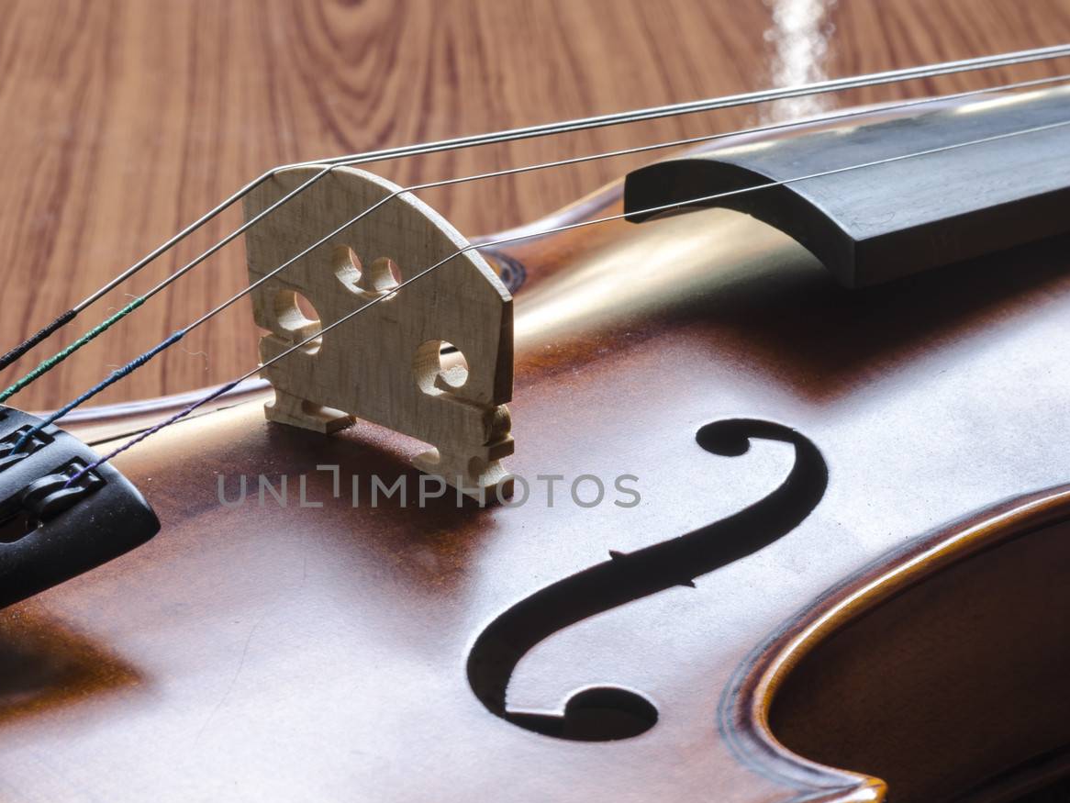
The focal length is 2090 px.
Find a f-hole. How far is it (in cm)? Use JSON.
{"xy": [640, 584], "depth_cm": 23.3}
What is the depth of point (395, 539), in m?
0.237
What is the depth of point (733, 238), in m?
0.304
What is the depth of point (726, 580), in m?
0.233
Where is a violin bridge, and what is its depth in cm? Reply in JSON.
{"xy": [388, 340], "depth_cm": 24.5}
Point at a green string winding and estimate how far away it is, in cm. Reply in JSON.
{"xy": [49, 364], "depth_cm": 23.5}
